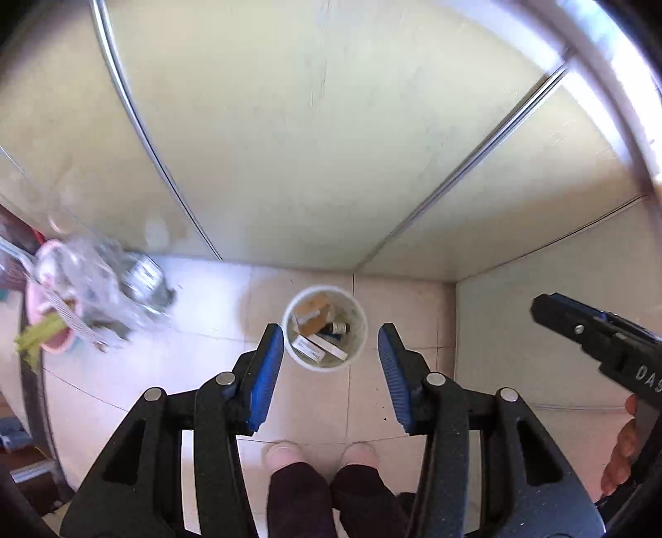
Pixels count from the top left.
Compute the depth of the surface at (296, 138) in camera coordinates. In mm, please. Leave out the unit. 224
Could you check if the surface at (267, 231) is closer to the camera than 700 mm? yep
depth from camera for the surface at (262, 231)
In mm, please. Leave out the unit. 451
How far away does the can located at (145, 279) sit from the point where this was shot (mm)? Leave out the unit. 494
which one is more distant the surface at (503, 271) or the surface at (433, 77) surface at (503, 271)
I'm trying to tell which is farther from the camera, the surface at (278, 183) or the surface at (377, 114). surface at (278, 183)
